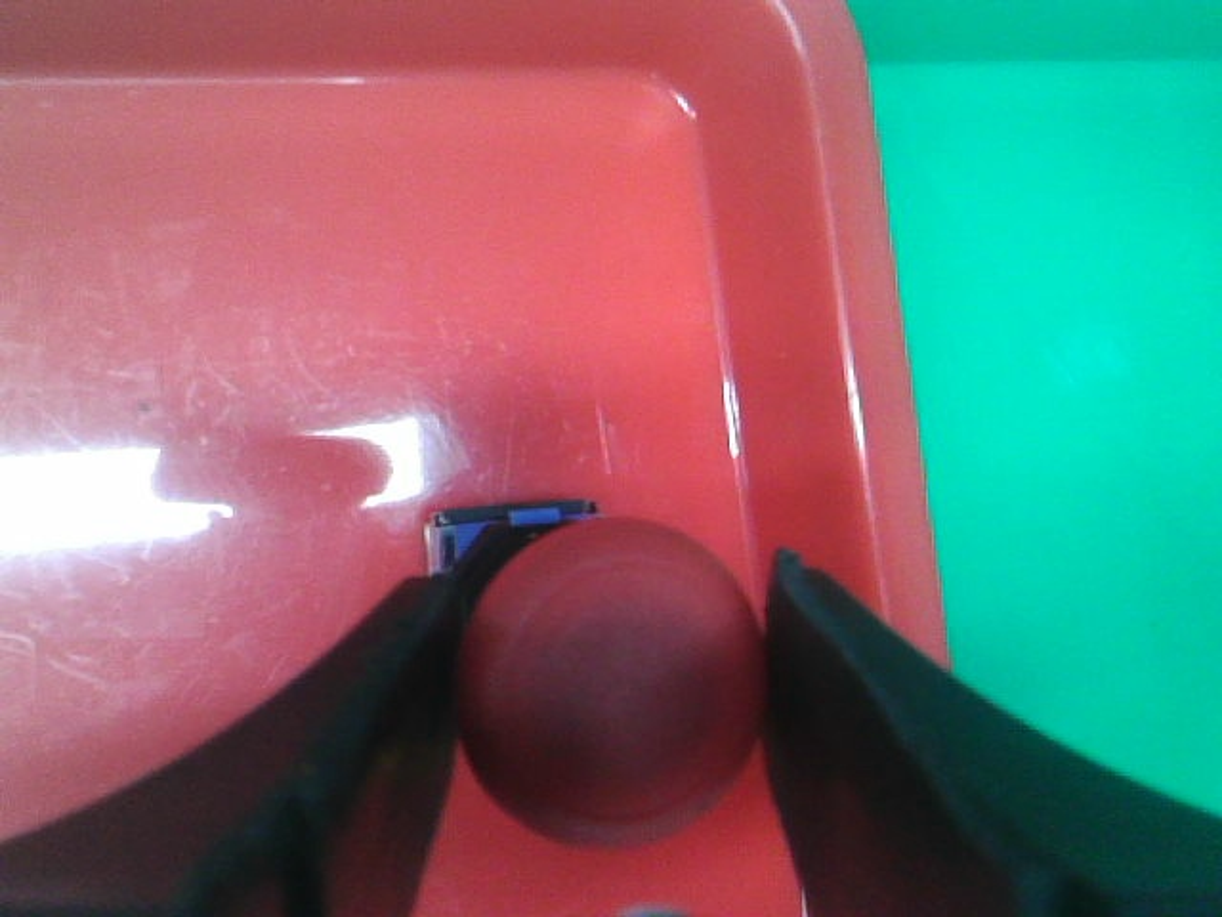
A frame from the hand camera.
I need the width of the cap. 3.6 cm
